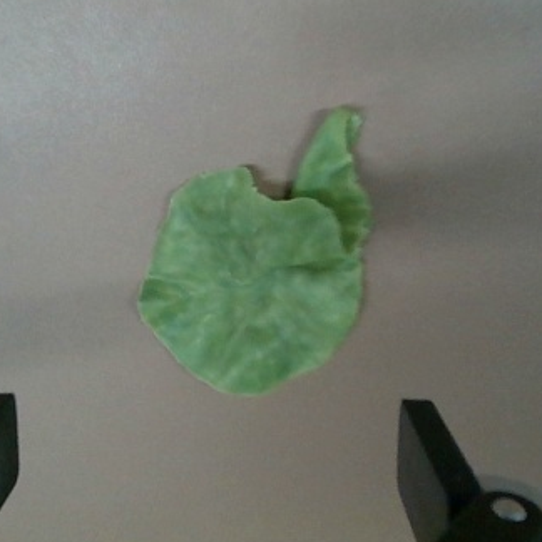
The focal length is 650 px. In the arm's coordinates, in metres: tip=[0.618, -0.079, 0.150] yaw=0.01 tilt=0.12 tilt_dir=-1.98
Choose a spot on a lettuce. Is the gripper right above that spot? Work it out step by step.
Lettuce: pixel (255, 288)
Where the gripper would land: (242, 257)
Gap right in the picture ≈ 0.005 m
Gap up in the picture ≈ -0.018 m
Picture right, in the arm's axes = (cos(yaw), sin(yaw)) = (cos(0.01), sin(0.01)) = (1.000, 0.010)
Picture up, in the arm's axes = (-sin(yaw), cos(yaw)) = (-0.010, 1.000)
Move = gap right × picture right + gap up × picture up = 0.005 × (1.000, 0.010) + (-0.018) × (-0.010, 1.000) = (0.005, -0.018) m
New position = tip + move = (0.618, -0.079) + (0.005, -0.018) = (0.623, -0.097) m
Length of the move = √(0.005² + (-0.018)²) = 0.019 m
Lined up (within 0.02 m)? 0.019 < 0.02, so yes
